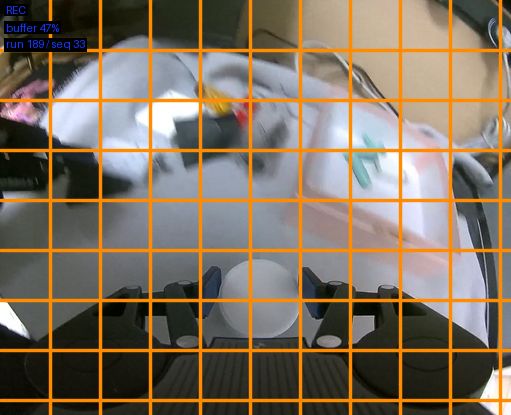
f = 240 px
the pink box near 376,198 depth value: 27.6 centimeters
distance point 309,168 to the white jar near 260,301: 11.9 centimeters
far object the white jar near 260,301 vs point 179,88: Point 179,88
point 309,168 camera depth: 19.4 centimeters
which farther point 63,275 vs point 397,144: Point 397,144
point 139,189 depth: 22.8 centimeters
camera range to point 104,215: 20.8 centimeters
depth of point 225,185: 24.9 centimeters
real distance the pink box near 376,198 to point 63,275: 36.4 centimeters
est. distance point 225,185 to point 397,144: 26.2 centimeters
